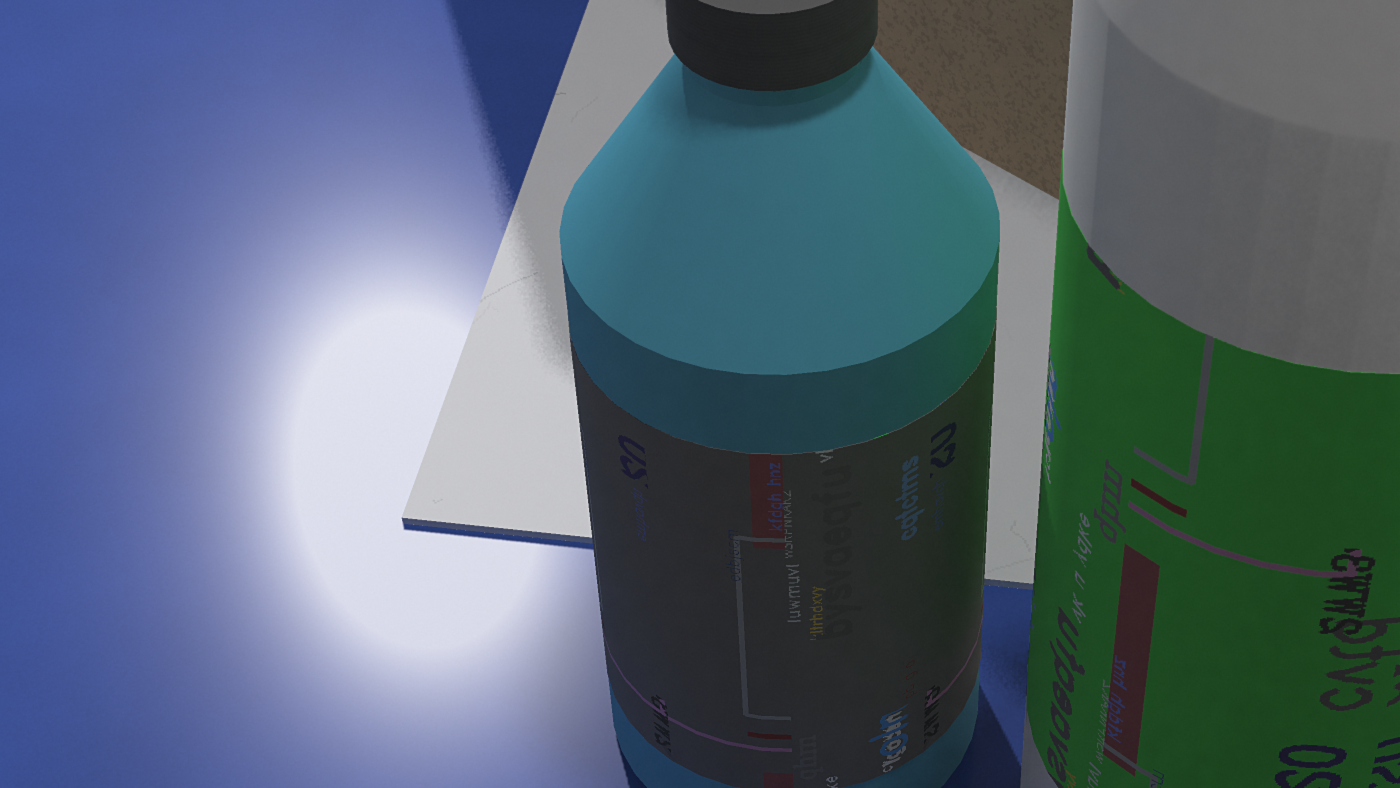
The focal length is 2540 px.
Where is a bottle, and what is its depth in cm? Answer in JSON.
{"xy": [785, 407], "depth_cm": 36.7}
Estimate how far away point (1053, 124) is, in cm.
55.1
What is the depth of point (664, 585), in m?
0.40
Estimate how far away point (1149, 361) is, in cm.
32.4
